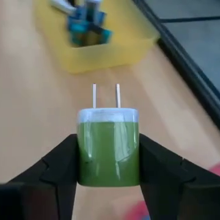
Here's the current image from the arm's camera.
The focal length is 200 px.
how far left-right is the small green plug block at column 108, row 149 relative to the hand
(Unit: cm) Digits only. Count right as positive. -0.2
